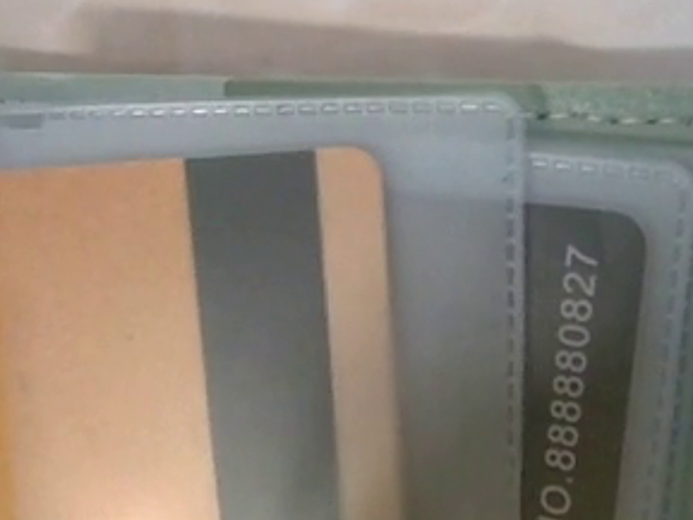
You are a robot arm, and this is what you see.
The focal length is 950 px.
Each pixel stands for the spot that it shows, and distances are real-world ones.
Operator: distance from the spot at pixel (118, 97) to the spot at pixel (603, 514)?
Robot: 6.5 cm.
Operator: What's the range from the camera to the spot at pixel (406, 327)?
Robot: 8.6 cm.
Operator: Okay, the spot at pixel (118, 97) versus the spot at pixel (646, 140): which one's closer to the camera?
Robot: The spot at pixel (646, 140).
